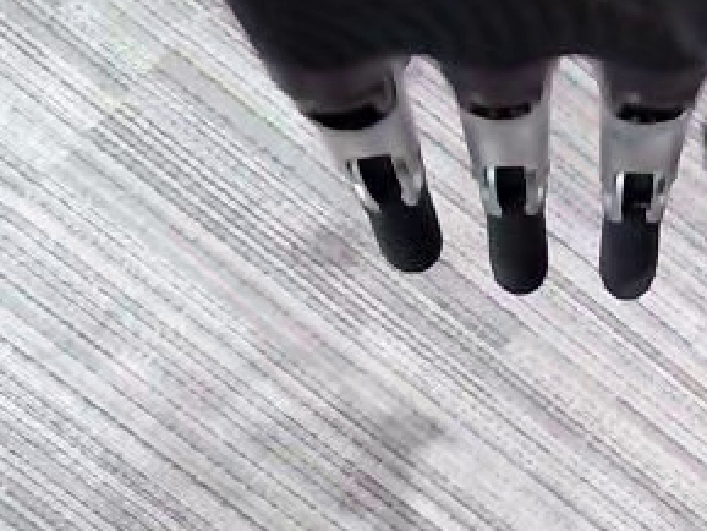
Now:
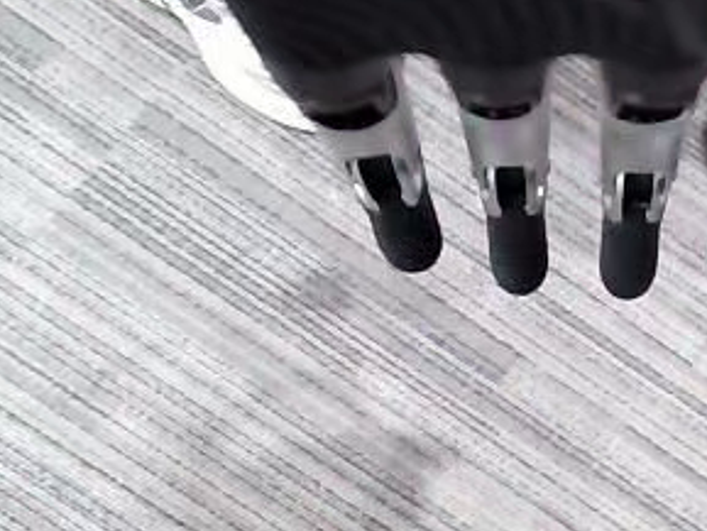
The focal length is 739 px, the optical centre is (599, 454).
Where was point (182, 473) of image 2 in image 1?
[182, 418]
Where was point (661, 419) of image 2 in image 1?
[657, 397]
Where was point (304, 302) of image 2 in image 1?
[312, 257]
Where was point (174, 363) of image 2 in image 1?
[180, 309]
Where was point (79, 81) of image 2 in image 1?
[101, 21]
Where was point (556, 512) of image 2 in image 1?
[548, 481]
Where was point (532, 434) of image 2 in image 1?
[529, 403]
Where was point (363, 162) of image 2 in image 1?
on the gripper
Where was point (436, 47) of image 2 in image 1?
on the gripper
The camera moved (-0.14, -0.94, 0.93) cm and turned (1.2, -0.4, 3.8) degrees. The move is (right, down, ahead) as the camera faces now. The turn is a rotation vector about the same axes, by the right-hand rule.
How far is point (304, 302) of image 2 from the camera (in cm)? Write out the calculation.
In image 1: (312, 257)
Lens distortion: small
Corrected for the turn = (312, 257) rotated by (-1.2, 0.4, -3.8) degrees = (308, 293)
Shift in y = 293 - 302 = -9 px, too small to triangulate
Estimated depth ≈ 57.2 cm
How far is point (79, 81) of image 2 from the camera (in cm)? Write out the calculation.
In image 1: (101, 21)
Lens distortion: small
Corrected for the turn = (101, 21) rotated by (-1.2, 0.4, -3.8) degrees = (87, 77)
Shift in x = 87 - 79 = 8 px, too small to triangulate
Estimated depth ≈ 56.9 cm
